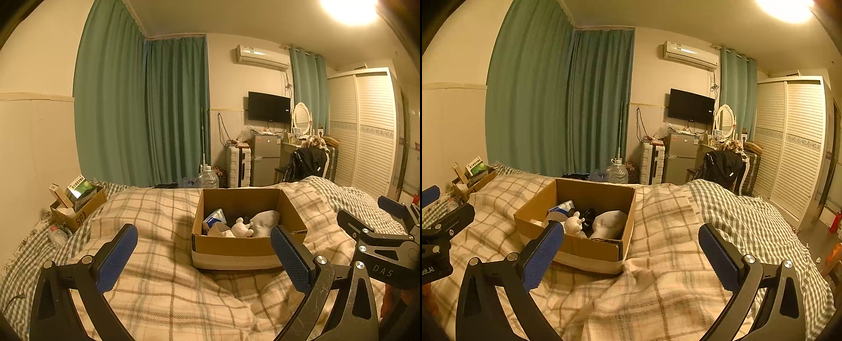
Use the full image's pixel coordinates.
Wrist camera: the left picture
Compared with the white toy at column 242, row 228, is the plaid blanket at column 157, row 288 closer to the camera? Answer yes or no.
yes

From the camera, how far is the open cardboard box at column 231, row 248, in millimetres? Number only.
256

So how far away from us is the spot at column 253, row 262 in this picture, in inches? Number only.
10.5

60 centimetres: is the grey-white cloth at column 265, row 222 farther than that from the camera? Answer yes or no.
no

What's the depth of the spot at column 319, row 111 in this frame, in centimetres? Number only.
212.6

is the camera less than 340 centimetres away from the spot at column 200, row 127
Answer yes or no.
yes

